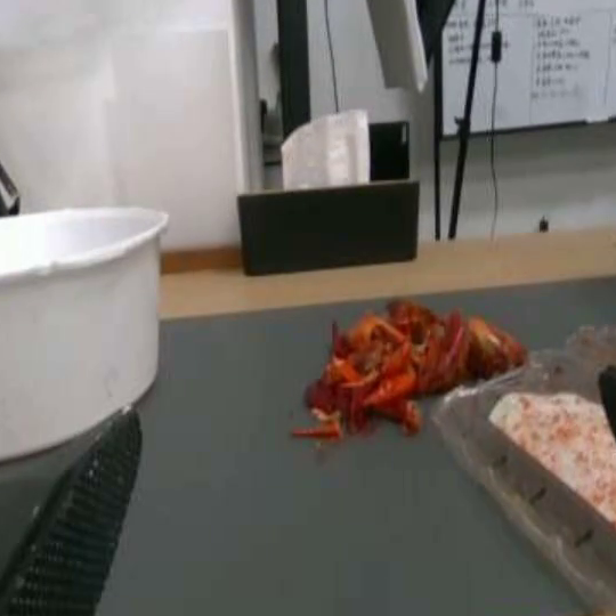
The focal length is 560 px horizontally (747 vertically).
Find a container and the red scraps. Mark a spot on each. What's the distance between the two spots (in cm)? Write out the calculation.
Container: pixel (593, 454), depth ≈ 23.4 cm
Red scraps: pixel (406, 362), depth ≈ 36.1 cm
Difference across the image ≈ 6.6 cm
Depth difference = 36.1 − 23.4 = 12.7 cm
Distance = √(difference across the image² + depth difference²) = √(6.6² + 12.7²) = 14.3 cm
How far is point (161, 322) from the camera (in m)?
0.540
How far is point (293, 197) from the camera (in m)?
0.667
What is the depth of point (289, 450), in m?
0.303
